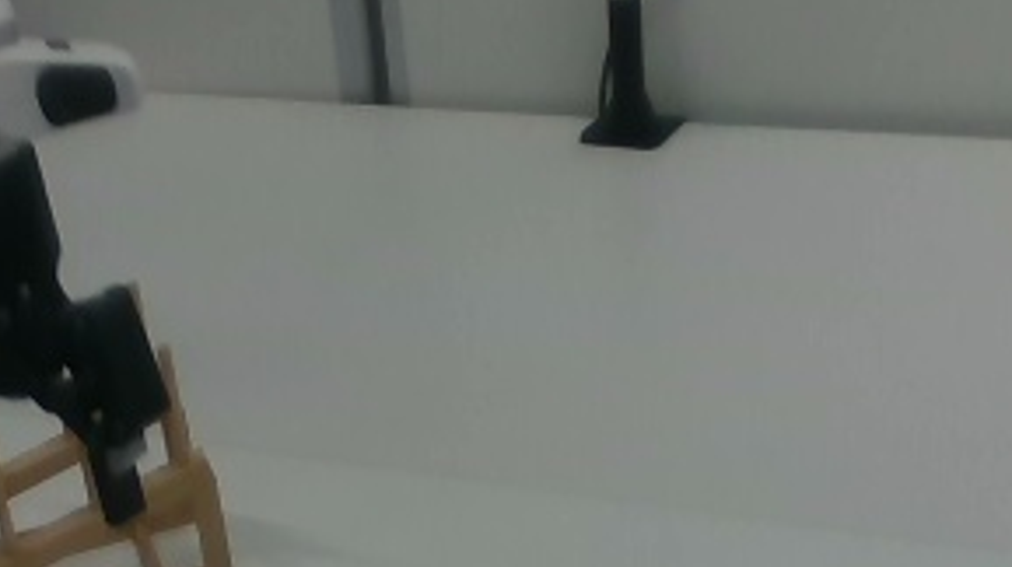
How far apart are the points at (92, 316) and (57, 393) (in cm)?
4.4
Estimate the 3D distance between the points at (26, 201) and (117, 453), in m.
0.112
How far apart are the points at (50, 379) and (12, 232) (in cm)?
6.9
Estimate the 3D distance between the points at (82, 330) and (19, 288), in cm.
3.6
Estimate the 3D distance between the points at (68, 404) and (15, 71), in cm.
13.9
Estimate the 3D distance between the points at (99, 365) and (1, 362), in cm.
4.8
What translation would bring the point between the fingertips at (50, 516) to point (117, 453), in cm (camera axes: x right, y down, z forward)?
3.5, -2.6, -5.1
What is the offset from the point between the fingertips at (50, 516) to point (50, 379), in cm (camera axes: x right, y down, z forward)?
0.6, -5.8, -4.4
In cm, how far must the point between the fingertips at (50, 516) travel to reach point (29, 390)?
7.5
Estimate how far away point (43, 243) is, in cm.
89.1
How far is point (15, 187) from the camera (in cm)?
87.5
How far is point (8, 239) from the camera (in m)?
0.876
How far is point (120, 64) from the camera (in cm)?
86.3
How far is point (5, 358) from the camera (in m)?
0.899
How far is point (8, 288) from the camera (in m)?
0.890
